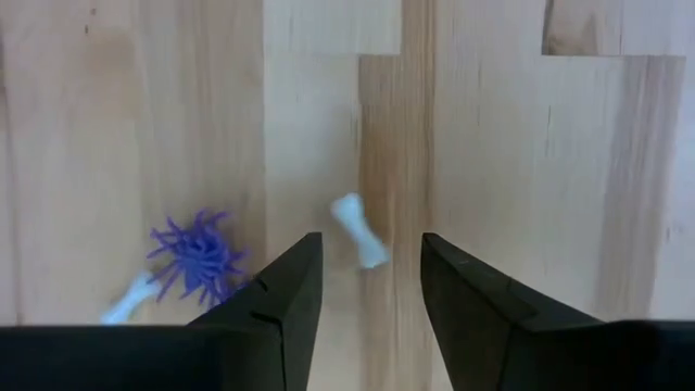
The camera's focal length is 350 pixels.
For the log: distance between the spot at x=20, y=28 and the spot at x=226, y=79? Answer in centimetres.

Roughly 6.9 cm

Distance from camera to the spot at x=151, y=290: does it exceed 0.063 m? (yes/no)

Yes

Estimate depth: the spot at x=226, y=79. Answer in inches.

Roughly 4.5 in

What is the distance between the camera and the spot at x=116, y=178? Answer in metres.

Roughly 0.120 m

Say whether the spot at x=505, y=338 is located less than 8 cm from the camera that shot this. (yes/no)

Yes

